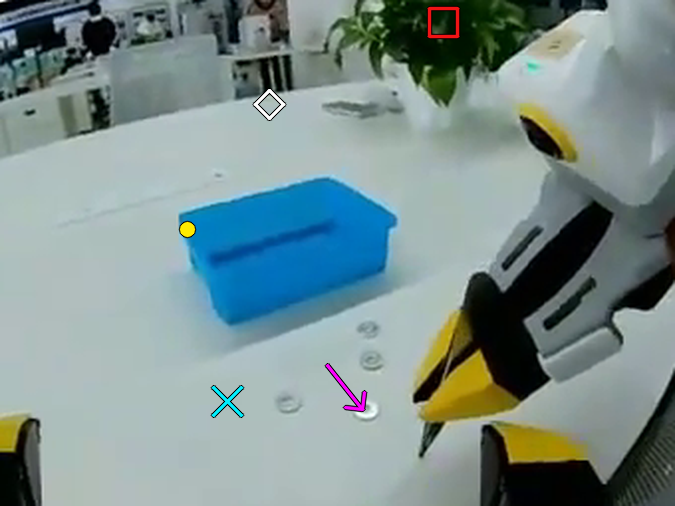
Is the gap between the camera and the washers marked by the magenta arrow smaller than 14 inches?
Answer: Yes.
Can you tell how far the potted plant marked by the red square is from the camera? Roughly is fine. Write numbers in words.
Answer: Twenty-four inches.
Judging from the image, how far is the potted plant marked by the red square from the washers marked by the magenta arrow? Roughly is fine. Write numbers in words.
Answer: Twenty-four inches.
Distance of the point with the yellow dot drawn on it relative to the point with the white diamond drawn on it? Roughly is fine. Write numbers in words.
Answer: Thirty inches.
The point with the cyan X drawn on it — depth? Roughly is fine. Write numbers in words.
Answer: Ten inches.
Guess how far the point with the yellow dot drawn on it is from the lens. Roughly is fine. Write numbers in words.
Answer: Fourteen inches.
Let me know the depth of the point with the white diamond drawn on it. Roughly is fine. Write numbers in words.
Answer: Forty inches.
